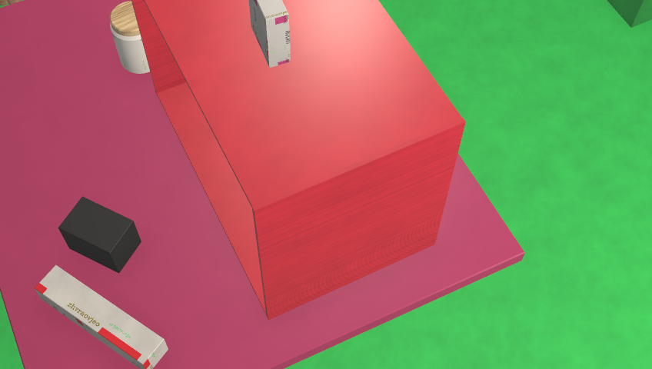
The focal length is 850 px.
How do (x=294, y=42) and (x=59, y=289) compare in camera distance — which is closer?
(x=294, y=42)

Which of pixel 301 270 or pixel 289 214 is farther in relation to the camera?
pixel 301 270

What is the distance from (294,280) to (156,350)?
0.21m

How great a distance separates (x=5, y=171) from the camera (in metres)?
1.38

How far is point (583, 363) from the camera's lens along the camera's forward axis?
6.114 feet

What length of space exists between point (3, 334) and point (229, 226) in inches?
33.22

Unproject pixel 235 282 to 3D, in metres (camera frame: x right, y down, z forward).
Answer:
(-0.135, 0.146, 1.276)

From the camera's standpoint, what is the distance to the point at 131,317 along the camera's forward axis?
120.3cm

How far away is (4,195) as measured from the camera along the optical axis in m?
1.35

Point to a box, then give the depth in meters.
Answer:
(271, 30), 1.022 meters

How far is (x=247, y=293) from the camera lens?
1267 mm

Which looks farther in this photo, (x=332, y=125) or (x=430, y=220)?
(x=430, y=220)

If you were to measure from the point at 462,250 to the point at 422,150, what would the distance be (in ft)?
1.02

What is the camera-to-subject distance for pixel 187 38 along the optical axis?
3.621ft

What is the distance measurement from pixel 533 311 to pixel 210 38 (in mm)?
1132

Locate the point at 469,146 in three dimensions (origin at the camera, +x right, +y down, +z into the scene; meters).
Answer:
(0.362, -0.096, 2.159)

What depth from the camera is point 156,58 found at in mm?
1382

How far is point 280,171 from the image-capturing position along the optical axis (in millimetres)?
999
